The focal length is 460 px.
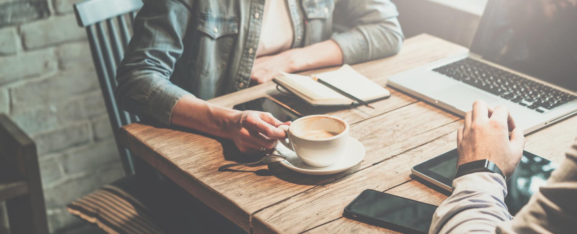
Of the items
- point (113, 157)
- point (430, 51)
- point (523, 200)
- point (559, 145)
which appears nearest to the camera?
point (523, 200)

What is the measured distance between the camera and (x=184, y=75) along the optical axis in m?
1.26

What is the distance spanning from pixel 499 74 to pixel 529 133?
27 cm

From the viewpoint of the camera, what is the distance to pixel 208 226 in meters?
1.06

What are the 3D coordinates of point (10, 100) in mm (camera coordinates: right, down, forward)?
(-981, -60, 1612)

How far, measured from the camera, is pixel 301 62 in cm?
125

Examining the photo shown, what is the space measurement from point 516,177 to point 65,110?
1.59 m

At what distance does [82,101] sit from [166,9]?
896 mm

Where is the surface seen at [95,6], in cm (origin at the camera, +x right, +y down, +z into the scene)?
(-52, -30, 122)

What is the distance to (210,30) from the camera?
3.85 ft

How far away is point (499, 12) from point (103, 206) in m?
1.15

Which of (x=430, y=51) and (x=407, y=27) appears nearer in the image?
(x=430, y=51)

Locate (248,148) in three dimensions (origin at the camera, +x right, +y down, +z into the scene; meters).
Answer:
(-0.07, 0.06, 0.85)

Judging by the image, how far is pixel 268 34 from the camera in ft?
4.34

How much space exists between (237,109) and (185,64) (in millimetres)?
298

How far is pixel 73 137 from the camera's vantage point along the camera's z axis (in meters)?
1.81

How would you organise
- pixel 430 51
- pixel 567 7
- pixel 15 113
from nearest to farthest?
pixel 567 7 → pixel 430 51 → pixel 15 113

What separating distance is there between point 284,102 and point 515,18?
2.16 ft

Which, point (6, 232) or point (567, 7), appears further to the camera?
point (6, 232)

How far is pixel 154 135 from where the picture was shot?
0.94 m

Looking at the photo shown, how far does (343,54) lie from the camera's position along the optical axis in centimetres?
128

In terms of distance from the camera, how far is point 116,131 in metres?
1.32

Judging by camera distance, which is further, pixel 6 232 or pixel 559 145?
pixel 6 232
